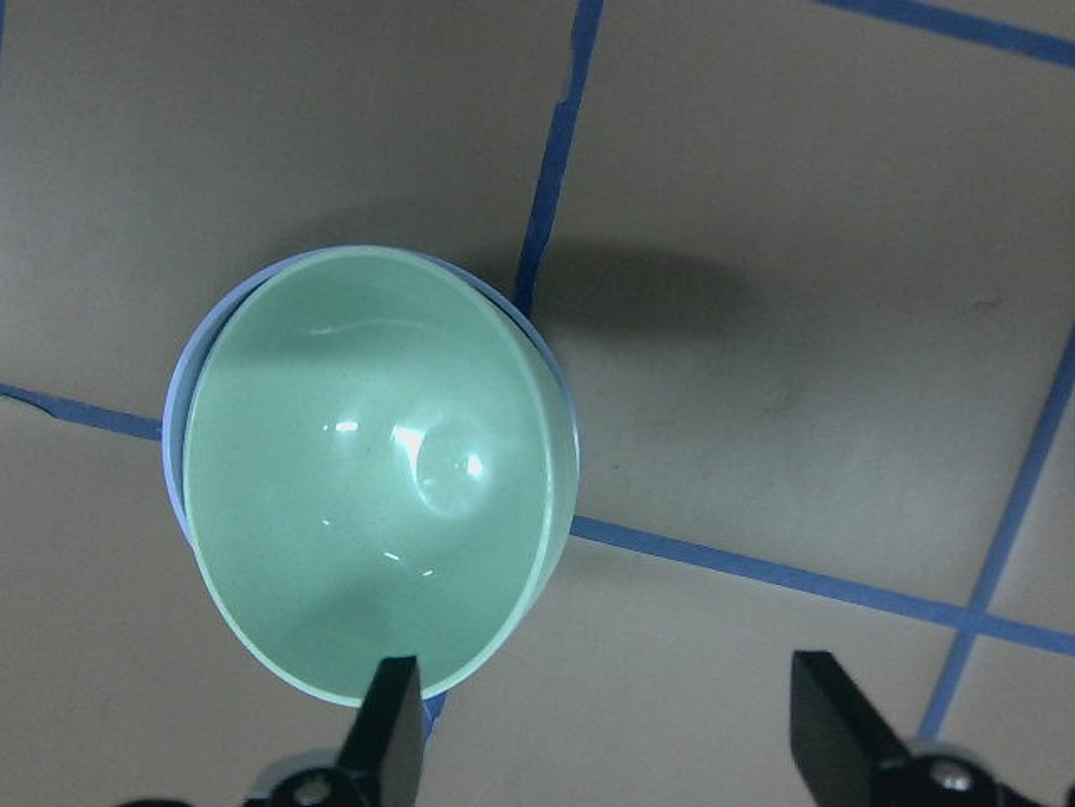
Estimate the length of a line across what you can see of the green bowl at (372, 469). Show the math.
Real size: about 15.1 cm
Opposite edges: (289, 260), (468, 677)
Size in pixels = sqrt((468 - 289)^2 + (677 - 260)^2) = 454 px
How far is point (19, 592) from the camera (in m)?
0.366
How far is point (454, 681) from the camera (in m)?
0.256
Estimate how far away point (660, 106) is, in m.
0.320
